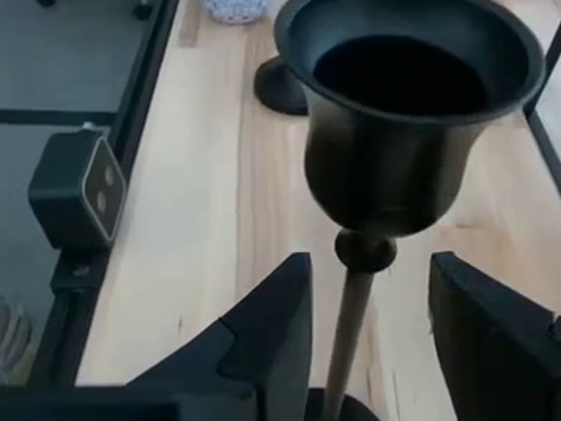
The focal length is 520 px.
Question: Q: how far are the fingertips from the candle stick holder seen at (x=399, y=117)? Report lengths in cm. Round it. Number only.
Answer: 6

